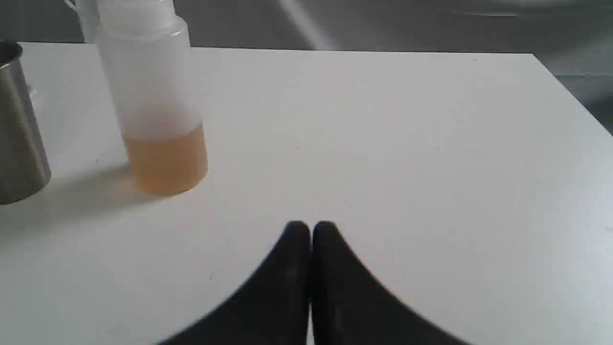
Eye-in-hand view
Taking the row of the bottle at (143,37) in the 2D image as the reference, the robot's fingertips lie below it.
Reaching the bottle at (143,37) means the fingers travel 123 mm left, 38 mm up and 220 mm forward.
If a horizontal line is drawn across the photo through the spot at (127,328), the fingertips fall above it.
